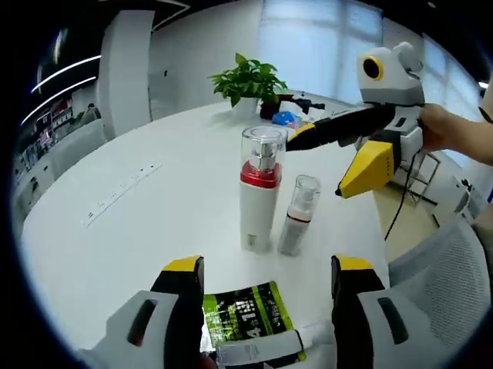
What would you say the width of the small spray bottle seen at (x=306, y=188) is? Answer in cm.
2.6 cm

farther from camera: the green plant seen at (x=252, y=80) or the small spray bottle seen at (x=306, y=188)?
the green plant

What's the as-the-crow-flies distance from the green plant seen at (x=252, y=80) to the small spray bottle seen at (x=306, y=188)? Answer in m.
0.757 m

